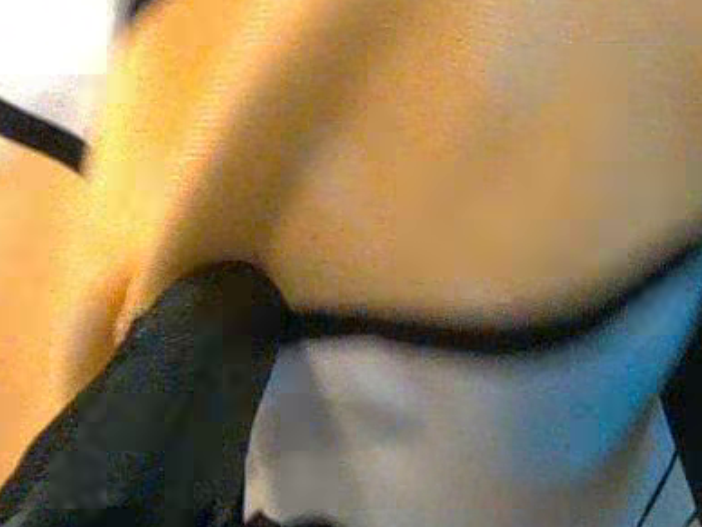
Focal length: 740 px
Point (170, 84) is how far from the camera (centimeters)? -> 9.2 cm
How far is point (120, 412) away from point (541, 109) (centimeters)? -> 4.9 cm
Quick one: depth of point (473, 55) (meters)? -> 0.069 m
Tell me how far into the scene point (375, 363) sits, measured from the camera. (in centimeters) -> 9.4 cm
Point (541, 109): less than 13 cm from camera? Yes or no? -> Yes
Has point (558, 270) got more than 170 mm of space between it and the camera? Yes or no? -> No
